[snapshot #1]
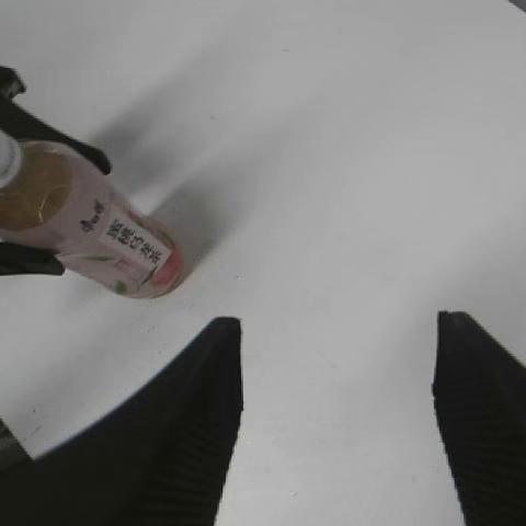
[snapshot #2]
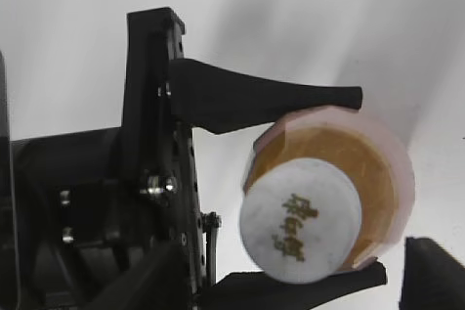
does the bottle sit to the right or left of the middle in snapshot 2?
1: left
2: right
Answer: 2: right
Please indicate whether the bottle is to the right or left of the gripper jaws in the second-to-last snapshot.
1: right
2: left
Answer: 2: left
